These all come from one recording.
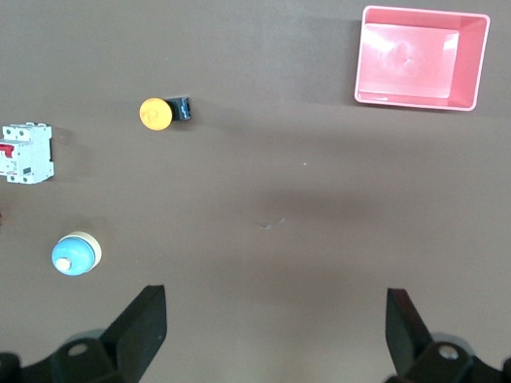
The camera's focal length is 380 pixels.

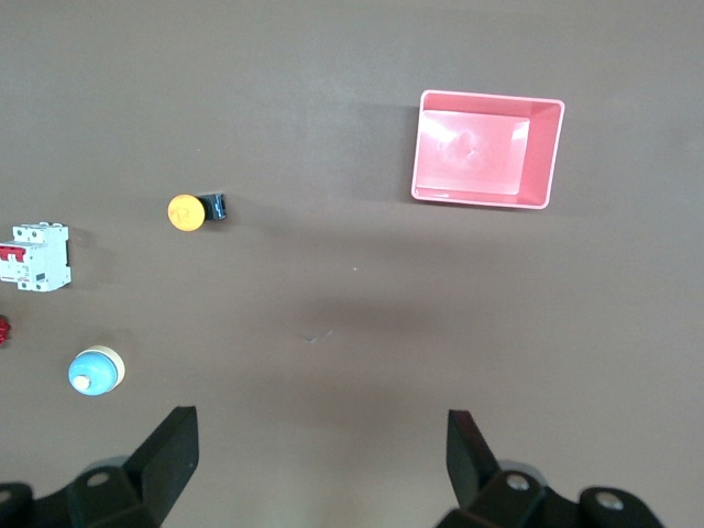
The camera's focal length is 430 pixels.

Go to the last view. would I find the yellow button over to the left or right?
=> left
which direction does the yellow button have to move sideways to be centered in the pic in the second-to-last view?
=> right
